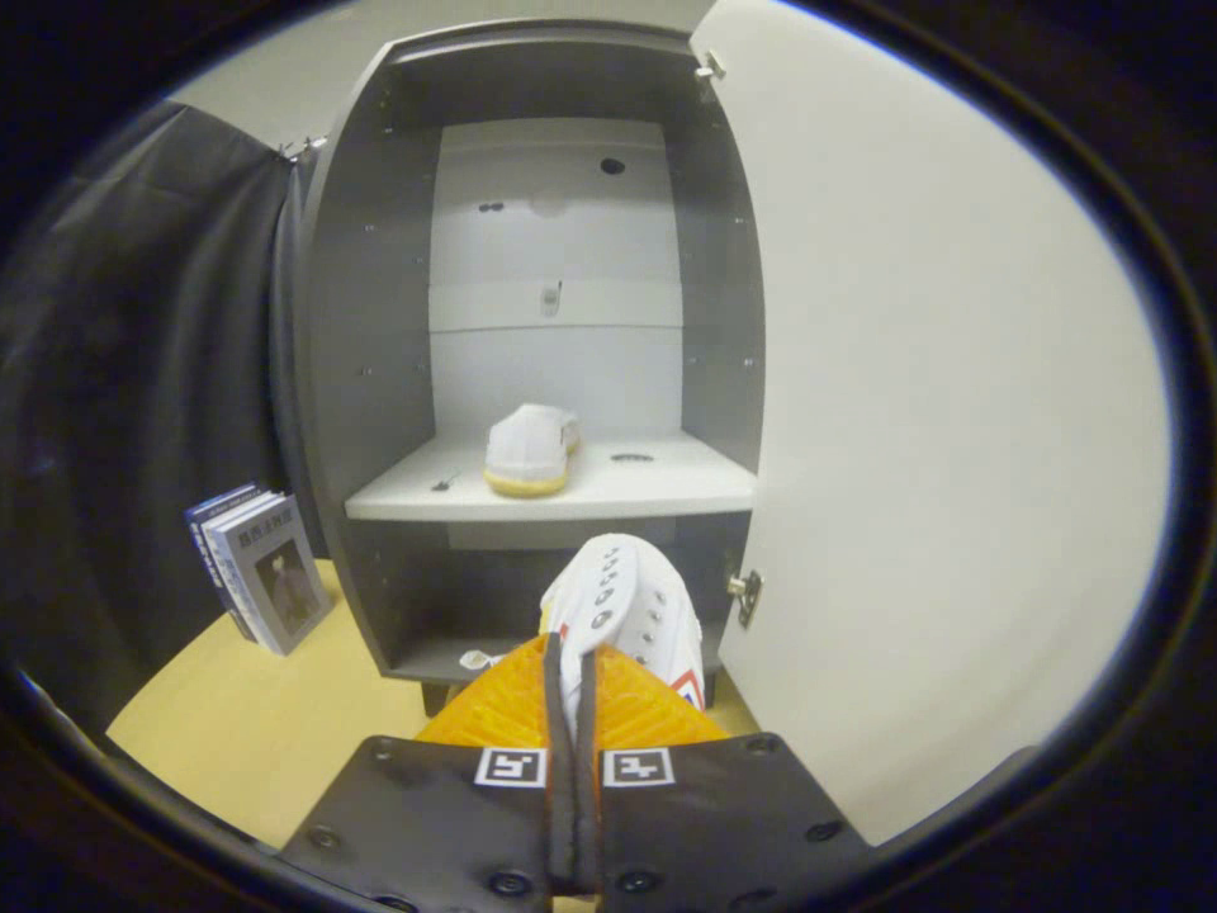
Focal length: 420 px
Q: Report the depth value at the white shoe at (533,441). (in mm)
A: 291 mm
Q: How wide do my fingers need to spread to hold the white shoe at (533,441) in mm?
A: 59 mm
